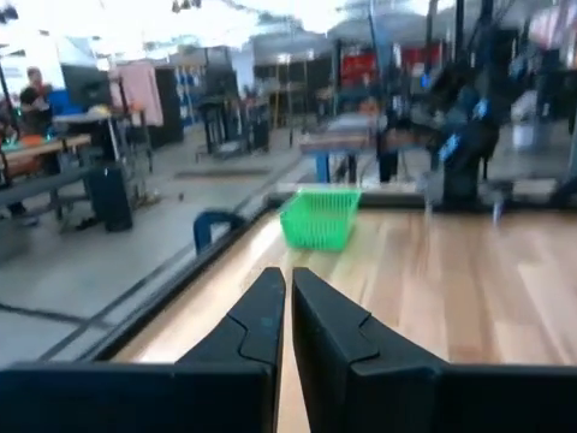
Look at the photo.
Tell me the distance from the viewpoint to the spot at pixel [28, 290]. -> 2.51 metres
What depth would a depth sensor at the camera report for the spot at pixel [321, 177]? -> 1.89 metres
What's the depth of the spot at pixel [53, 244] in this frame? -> 3.29 metres
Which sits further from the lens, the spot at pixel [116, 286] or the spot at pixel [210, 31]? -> the spot at pixel [210, 31]
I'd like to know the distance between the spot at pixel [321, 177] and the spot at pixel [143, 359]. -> 1.57 metres
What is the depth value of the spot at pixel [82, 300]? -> 2.33 metres
